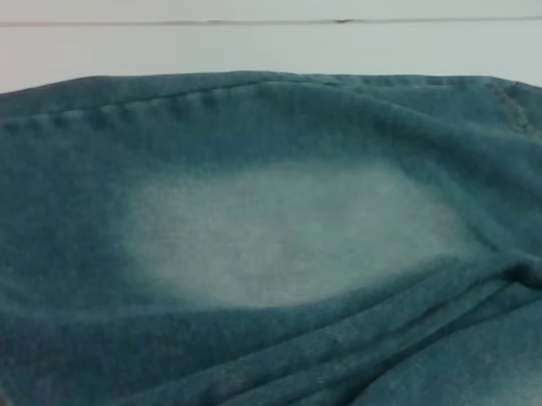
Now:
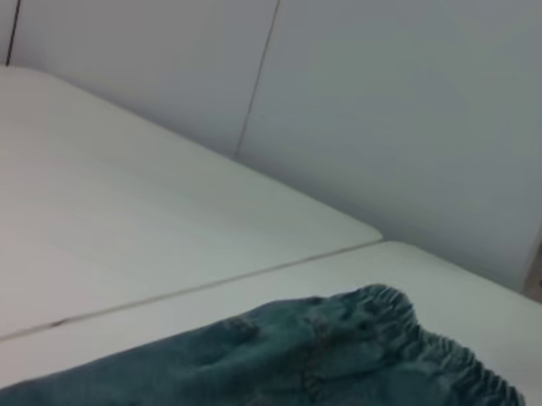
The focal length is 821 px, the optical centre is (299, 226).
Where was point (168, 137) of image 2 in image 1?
out of view
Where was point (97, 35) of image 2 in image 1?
out of view
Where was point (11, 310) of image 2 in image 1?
[306, 2]
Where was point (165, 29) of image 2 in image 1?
out of view
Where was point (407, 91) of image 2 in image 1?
out of view
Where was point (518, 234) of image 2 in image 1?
out of view
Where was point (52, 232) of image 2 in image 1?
out of view
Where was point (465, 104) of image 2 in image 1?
out of view
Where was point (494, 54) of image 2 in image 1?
out of view
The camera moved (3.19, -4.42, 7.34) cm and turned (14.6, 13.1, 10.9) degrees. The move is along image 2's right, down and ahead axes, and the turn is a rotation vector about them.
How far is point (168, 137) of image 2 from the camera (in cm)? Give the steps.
Same point in image 1: out of view, so can't triangulate
Depth by eye ≈ 103.1 cm
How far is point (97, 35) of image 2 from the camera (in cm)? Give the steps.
Same point in image 1: out of view, so can't triangulate
Depth by eye ≈ 113.4 cm
